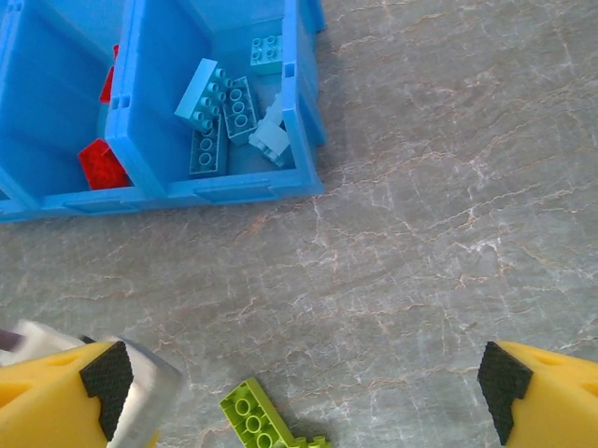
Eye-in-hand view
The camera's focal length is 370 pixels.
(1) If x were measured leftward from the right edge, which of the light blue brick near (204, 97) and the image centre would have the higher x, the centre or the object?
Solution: the object
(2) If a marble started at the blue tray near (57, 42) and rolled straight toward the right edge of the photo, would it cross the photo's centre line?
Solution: yes
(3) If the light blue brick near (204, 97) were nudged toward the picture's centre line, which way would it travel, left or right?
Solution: right
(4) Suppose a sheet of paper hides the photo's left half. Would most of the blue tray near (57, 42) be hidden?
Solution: yes
